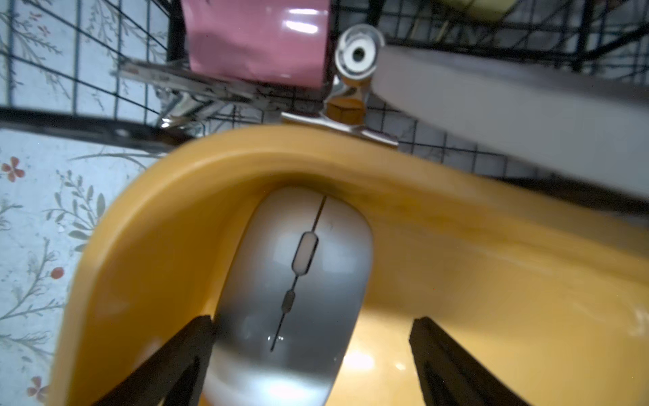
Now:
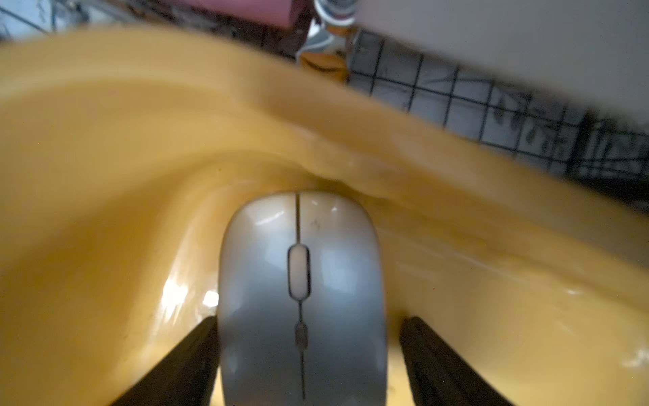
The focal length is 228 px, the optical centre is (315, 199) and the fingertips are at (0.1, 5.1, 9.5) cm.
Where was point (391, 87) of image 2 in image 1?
[398, 115]
